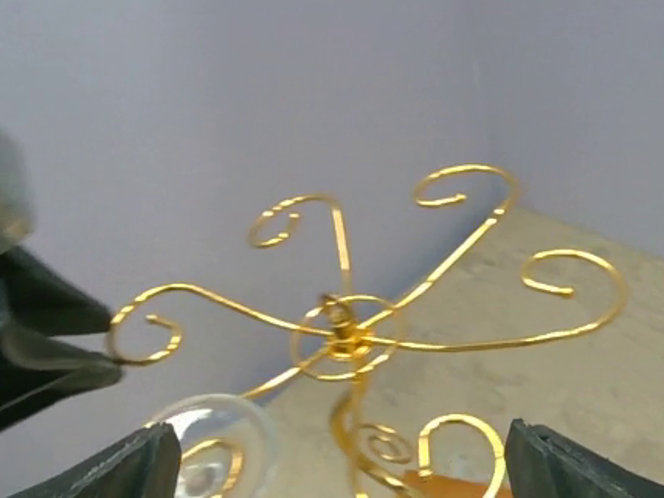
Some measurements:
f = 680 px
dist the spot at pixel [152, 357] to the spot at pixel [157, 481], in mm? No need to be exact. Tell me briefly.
My estimate is 520 millimeters.
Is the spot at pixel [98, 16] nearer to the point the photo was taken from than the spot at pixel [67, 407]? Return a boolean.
true
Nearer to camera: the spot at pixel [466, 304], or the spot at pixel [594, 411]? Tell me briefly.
That's the spot at pixel [594, 411].
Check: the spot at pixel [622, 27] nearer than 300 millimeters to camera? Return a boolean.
false
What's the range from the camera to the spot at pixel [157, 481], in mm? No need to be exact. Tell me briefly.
The camera is 127 millimeters from the spot at pixel [157, 481].
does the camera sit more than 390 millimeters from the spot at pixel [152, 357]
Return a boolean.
true
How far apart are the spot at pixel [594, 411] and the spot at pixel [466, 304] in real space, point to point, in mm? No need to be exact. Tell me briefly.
Close to 205 millimeters.
